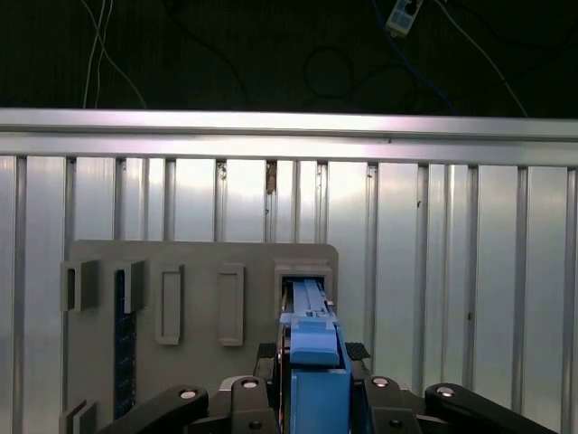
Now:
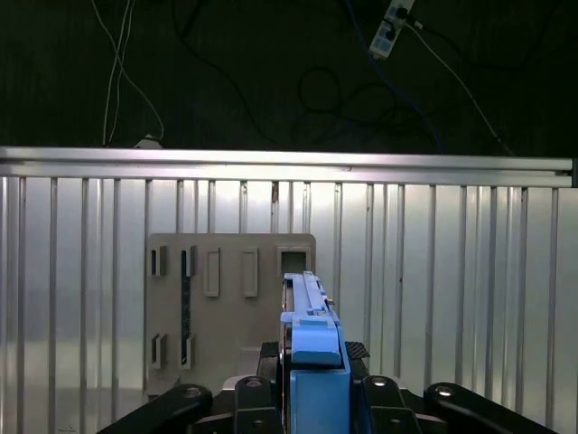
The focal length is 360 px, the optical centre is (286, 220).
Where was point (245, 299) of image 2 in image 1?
[222, 350]
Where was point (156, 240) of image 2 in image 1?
[80, 252]
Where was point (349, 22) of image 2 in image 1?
out of view
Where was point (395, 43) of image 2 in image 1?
[415, 18]
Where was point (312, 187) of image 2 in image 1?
[330, 170]
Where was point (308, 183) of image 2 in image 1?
[324, 164]
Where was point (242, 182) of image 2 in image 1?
[219, 161]
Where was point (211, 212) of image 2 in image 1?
[170, 209]
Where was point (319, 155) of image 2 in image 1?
[341, 119]
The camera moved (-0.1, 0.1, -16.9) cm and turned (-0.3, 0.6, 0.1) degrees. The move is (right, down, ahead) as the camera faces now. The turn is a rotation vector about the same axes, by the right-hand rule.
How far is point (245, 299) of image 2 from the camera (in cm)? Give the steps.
Same point in image 1: (222, 350)
Lens distortion: small
Corrected for the turn = (222, 350) rotated by (0.3, -0.6, -0.1) degrees = (218, 348)
Disparity in y = 348 - 299 = 49 px
Pixels from centre = 348 - 220 = 128 px
Depth = (focal length · move down - pixels from centre · move ahead) / disparity = (360 · 0.1 - 128 · (-16.9)) / 49 = (36 - (-2163.2)) / 49 = 2199.2 / 49 = 44.9 cm
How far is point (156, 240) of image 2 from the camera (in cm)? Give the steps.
Same point in image 1: (80, 252)
Lens distortion: small
Corrected for the turn = (80, 252) rotated by (0.3, -0.6, -0.1) degrees = (75, 251)
Disparity in x = 75 - 156 = -81 px
Pixels from centre = 75 - 286 = -211 px
Depth = (focal length · move right - pixels from centre · move ahead) / disparity = (360 · (-0.1) - (-211) · (-16.9)) / (-81) = (-36 - 3565.9) / (-81) = -3601.9 / (-81) = 44.5 cm
